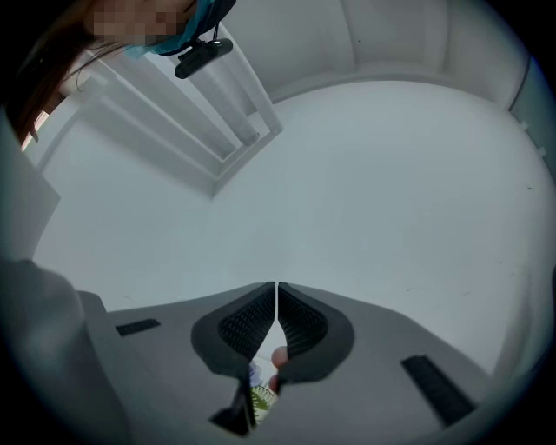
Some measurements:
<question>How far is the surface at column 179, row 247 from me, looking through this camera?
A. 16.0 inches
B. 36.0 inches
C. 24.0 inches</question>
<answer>C</answer>
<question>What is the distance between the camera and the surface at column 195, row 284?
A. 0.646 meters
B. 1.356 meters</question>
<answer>A</answer>
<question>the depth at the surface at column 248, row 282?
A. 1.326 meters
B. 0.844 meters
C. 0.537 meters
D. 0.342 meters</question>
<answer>C</answer>
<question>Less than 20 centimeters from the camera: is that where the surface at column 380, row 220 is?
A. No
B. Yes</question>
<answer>A</answer>
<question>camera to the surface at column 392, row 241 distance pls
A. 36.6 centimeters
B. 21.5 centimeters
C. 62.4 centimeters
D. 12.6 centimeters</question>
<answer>A</answer>
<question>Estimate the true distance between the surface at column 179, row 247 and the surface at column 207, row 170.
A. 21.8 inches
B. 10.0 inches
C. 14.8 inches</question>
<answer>A</answer>
